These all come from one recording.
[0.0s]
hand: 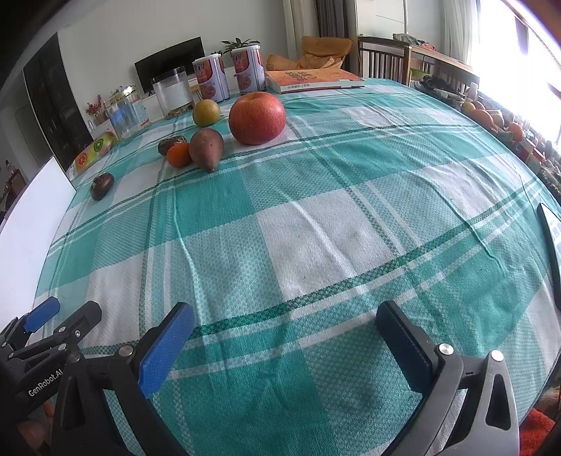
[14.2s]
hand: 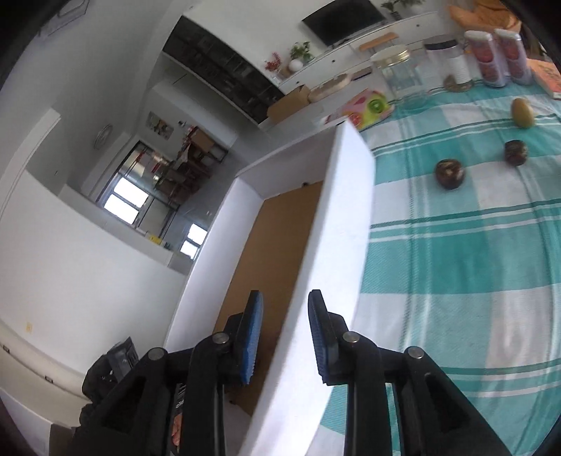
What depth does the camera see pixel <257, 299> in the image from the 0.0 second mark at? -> about 12.1 cm
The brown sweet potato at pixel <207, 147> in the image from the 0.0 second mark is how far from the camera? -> about 18.6 cm
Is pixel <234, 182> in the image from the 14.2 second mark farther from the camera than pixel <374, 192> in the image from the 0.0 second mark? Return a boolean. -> true
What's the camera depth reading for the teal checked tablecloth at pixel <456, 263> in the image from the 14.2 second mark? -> about 17.7 cm
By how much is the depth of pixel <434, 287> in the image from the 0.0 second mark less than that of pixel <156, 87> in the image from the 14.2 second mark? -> 253.5 cm
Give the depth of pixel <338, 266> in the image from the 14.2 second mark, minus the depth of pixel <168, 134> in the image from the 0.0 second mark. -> -10.8 cm
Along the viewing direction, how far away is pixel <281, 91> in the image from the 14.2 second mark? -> about 250.4 cm
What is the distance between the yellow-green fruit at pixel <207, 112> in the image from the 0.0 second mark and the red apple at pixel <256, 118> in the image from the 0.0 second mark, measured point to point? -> about 14.7 cm
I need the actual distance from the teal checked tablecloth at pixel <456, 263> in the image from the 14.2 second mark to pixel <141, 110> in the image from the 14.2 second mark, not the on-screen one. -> about 486.5 cm
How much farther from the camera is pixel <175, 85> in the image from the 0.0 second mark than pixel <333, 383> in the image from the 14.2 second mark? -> 27.4 cm
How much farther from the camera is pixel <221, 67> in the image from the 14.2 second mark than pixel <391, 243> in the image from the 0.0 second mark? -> 211.4 cm
